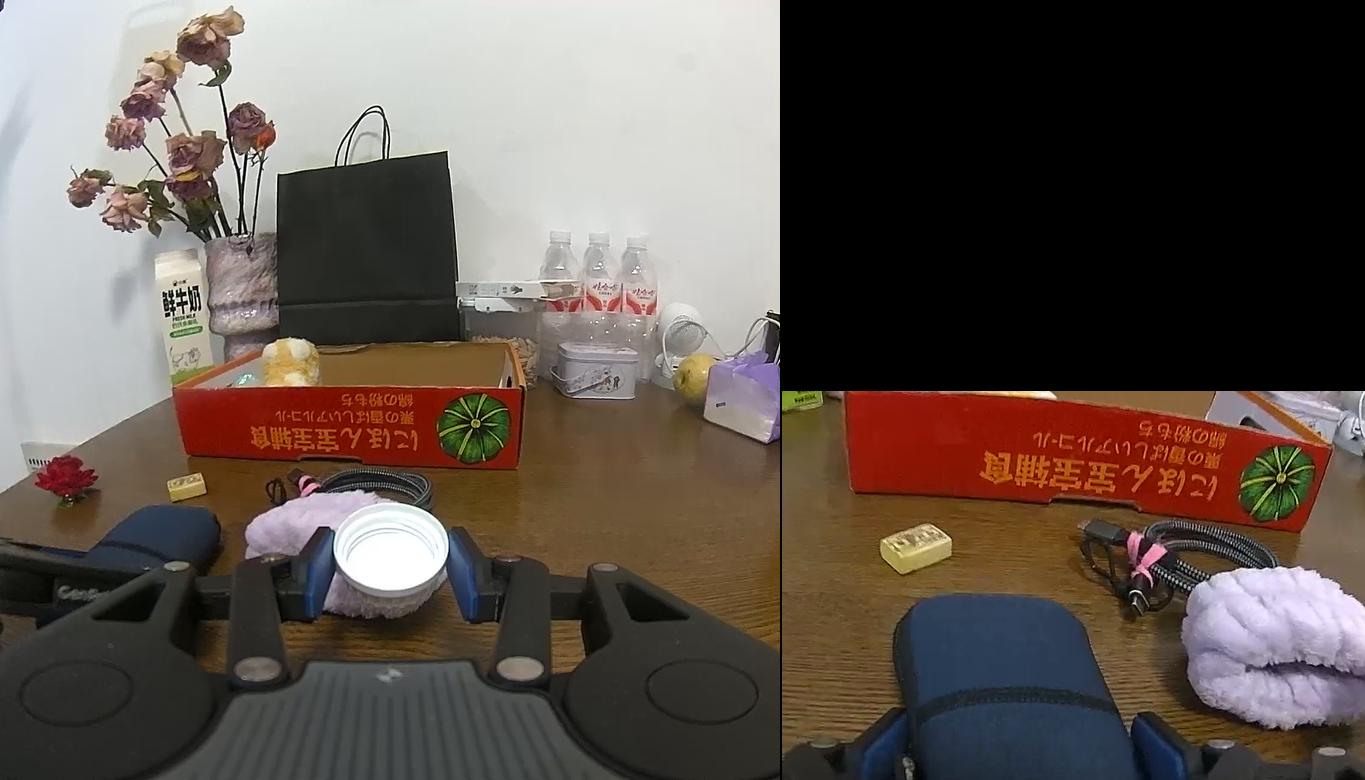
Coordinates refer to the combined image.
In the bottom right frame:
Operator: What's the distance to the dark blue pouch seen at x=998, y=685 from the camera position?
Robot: about 14 cm
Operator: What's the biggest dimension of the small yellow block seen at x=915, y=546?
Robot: about 4 cm
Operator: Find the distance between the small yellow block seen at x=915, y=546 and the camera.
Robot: about 25 cm
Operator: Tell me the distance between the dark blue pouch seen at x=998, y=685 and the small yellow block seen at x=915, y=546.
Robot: about 12 cm
